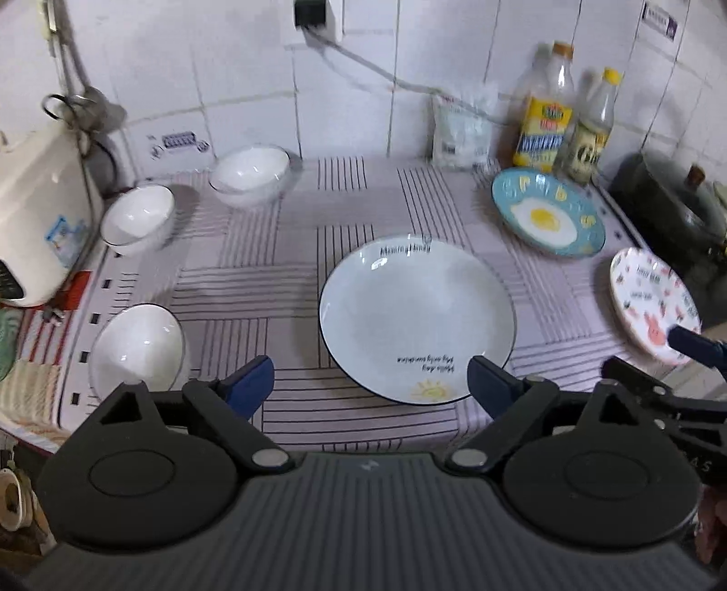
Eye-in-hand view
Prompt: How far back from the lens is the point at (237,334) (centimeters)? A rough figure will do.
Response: roughly 34 cm

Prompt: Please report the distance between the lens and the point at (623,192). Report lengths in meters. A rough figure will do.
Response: roughly 0.63 m

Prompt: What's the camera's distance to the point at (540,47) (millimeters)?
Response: roughly 399 mm

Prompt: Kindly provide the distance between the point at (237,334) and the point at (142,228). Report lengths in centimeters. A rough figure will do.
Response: roughly 25 cm

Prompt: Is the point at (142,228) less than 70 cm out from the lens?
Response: yes

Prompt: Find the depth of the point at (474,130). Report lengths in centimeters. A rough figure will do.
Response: roughly 48 cm

